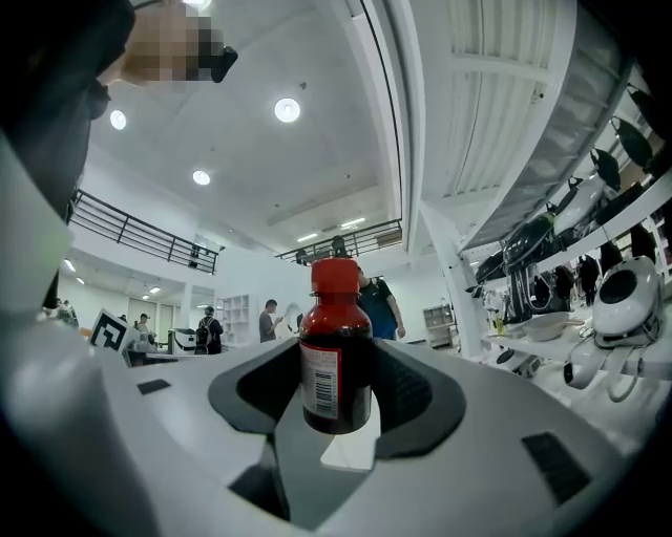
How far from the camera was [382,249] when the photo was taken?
15.169 feet

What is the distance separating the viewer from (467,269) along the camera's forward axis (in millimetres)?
1360

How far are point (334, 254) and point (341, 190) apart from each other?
279.5cm

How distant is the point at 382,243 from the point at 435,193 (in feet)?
10.22

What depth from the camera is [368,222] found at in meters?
8.02

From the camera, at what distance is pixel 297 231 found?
8198 millimetres

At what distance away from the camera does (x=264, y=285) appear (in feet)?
11.74

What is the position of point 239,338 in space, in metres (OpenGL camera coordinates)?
(-2.354, -1.775, -3.295)

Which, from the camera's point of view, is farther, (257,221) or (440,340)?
(257,221)

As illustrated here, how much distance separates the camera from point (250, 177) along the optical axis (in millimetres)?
4685

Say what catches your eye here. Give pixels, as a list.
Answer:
- small bottle (337, 352)

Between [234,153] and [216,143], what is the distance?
628 millimetres

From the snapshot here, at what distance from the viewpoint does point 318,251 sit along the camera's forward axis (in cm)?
564.5

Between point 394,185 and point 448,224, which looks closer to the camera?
point 448,224

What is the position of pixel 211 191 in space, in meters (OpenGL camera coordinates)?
(-4.604, 2.699, -4.622)

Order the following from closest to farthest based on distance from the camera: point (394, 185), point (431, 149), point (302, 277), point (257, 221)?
point (431, 149)
point (302, 277)
point (394, 185)
point (257, 221)

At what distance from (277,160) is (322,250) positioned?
3366mm

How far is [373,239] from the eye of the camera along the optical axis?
4.97 meters
